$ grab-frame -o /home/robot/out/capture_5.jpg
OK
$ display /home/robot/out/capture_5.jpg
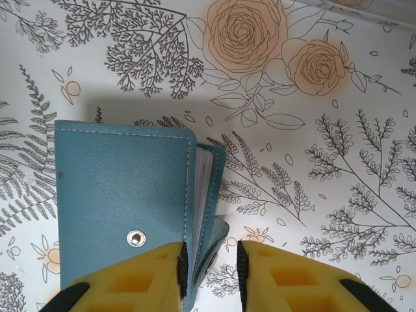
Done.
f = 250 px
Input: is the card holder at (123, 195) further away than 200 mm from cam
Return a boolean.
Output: false
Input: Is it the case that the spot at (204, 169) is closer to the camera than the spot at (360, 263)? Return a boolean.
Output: true
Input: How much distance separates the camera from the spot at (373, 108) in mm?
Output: 131 mm
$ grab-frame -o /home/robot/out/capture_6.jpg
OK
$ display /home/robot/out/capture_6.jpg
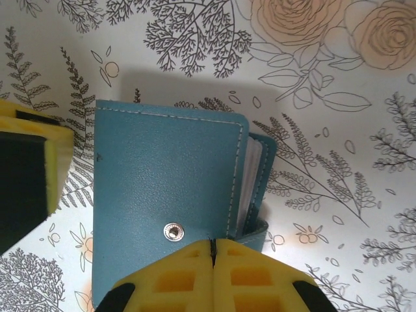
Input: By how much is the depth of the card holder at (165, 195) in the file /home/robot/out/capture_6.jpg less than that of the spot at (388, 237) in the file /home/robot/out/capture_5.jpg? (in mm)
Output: 44 mm
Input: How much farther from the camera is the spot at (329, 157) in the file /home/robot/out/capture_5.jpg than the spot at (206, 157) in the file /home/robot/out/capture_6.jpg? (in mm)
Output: 41 mm
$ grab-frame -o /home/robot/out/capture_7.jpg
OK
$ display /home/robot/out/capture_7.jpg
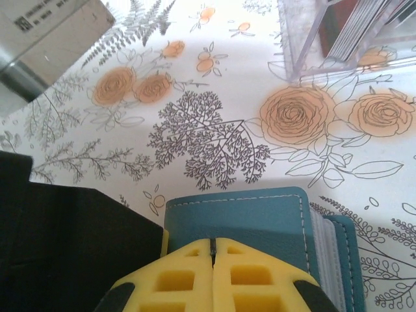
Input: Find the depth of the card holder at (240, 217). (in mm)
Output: 92 mm
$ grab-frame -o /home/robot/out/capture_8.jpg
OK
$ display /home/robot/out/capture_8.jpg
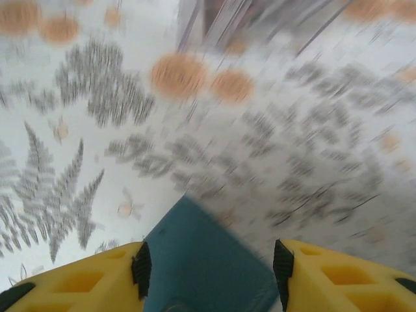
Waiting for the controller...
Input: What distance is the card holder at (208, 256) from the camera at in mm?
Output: 151 mm
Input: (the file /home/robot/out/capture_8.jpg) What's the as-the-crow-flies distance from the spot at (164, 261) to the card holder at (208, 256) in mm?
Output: 26 mm
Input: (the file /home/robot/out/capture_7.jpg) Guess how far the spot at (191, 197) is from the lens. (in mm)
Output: 102 mm
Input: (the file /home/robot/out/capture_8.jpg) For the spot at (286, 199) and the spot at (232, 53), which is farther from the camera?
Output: the spot at (232, 53)
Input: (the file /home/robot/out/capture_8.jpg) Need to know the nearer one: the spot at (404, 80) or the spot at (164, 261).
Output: the spot at (164, 261)
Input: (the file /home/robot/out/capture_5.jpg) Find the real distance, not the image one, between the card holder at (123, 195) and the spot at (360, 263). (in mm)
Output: 143 mm
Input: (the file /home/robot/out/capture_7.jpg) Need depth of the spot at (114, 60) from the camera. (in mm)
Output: 202 mm
